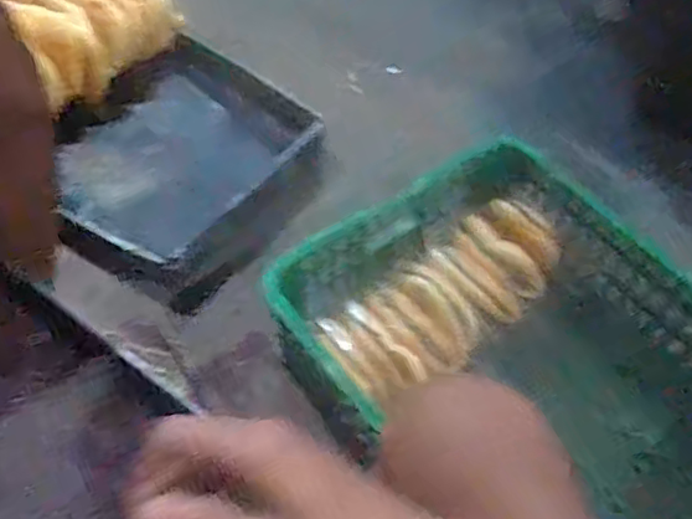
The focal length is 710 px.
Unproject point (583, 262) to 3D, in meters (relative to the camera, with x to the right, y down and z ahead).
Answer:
(0.309, 0.004, 0.926)

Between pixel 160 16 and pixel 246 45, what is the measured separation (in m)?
1.059

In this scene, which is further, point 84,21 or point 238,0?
point 238,0

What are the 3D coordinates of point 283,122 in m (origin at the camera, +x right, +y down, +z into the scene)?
(-0.099, -0.217, 1.129)

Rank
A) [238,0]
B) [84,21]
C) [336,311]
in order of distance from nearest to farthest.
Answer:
[336,311]
[84,21]
[238,0]

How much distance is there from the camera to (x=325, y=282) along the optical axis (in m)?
0.882

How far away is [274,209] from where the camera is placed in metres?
1.007

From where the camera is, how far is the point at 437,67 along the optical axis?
1556 millimetres

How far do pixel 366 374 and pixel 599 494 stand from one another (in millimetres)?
341

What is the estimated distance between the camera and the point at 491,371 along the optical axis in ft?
3.016

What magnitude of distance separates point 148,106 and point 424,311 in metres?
0.602

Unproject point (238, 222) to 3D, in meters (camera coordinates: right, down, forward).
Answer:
(-0.148, -0.050, 0.985)

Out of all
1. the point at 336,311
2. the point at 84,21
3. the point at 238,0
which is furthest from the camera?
the point at 238,0

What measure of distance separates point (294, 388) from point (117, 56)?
0.648 metres

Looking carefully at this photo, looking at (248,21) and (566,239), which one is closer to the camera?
(566,239)

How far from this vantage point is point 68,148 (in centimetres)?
114.1

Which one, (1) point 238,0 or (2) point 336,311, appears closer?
(2) point 336,311

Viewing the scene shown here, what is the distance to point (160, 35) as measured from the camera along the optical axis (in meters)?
1.176

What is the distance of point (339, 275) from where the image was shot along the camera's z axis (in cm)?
88.9

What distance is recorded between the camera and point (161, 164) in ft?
3.709

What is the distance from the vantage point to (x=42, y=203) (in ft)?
2.608

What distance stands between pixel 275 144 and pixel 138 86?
0.891 ft

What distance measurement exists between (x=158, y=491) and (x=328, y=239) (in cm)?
62.2
